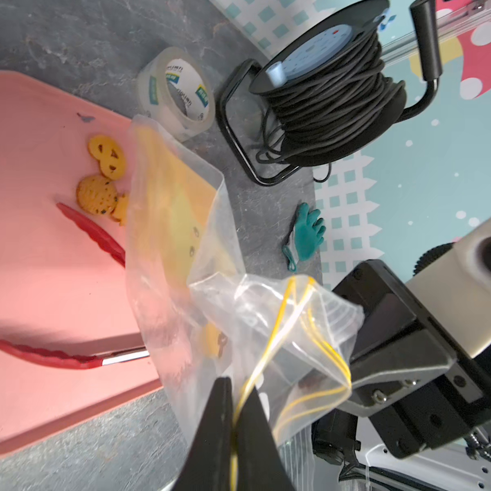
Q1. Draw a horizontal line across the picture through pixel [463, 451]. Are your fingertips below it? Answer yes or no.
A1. no

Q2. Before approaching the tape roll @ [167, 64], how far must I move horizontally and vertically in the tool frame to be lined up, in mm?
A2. 81 to the left and 115 up

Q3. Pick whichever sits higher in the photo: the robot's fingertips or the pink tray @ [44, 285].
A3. the pink tray @ [44, 285]

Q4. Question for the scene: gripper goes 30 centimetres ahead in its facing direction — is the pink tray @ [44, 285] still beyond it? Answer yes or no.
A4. no

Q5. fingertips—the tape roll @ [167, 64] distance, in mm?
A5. 369

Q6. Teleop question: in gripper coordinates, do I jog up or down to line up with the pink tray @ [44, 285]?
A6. down

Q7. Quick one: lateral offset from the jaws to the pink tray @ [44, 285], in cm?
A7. 17.6 to the left

